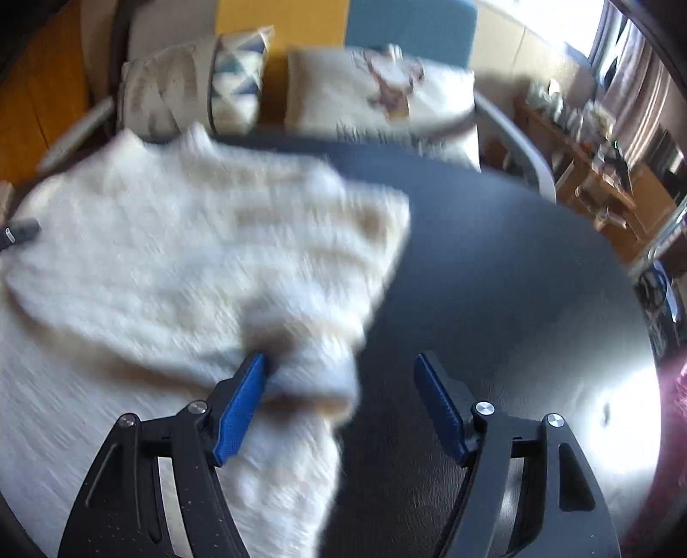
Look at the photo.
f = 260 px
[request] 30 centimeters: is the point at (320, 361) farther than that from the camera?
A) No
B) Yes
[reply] A) No
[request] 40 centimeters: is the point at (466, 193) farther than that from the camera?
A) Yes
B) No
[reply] B) No
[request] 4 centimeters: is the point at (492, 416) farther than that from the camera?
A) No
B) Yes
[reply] B) Yes
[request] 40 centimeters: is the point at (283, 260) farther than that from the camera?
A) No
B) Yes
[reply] A) No
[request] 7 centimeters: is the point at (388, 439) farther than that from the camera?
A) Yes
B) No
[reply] A) Yes
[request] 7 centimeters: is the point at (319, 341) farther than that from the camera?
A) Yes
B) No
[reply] A) Yes
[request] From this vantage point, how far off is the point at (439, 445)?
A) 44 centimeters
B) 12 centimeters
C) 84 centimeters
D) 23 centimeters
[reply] B) 12 centimeters
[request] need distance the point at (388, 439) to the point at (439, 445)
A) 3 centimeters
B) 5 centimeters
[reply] A) 3 centimeters
